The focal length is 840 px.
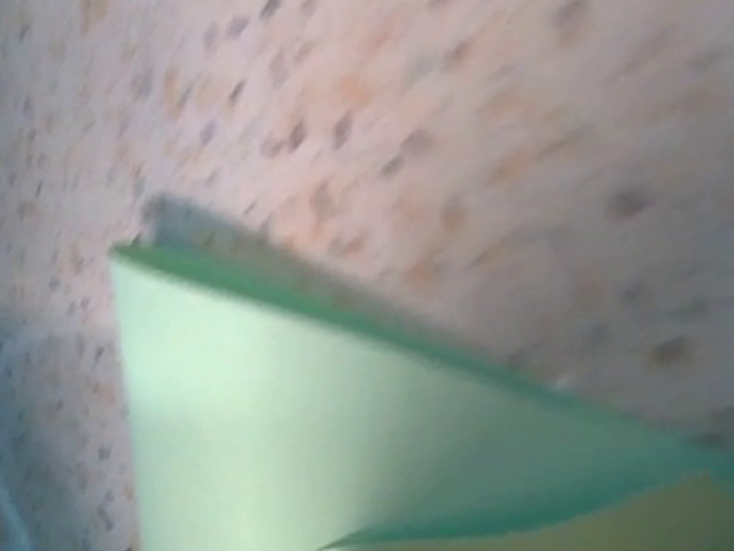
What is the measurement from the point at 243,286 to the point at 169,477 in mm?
35

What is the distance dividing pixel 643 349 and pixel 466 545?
26 mm

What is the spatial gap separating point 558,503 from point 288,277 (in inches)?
1.49

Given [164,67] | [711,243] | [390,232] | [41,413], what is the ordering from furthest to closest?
[41,413] > [164,67] > [390,232] > [711,243]

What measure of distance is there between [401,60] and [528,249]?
2.0 centimetres

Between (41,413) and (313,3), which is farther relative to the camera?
(41,413)

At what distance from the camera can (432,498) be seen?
7.8 centimetres

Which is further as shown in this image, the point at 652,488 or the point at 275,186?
the point at 275,186

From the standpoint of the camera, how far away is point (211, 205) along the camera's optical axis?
0.10 metres

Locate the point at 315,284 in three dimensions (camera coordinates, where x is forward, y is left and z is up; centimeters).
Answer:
(8.7, 0.5, -0.1)

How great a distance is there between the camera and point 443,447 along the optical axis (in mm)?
76

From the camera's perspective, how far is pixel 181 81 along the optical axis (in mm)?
98

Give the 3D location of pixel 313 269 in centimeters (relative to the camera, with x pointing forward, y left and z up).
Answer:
(8.7, 0.6, 0.1)

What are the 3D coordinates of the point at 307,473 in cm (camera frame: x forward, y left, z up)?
(9.0, 0.7, -2.2)

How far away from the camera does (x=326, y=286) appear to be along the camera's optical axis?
0.284ft

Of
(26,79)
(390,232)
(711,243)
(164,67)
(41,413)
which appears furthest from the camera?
(41,413)

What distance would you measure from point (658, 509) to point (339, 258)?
0.04 meters

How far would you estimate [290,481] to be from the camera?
93 mm

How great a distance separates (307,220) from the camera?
0.284 ft

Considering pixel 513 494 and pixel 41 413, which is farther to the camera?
pixel 41 413

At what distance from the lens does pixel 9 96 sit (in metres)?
0.13

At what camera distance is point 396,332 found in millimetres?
80
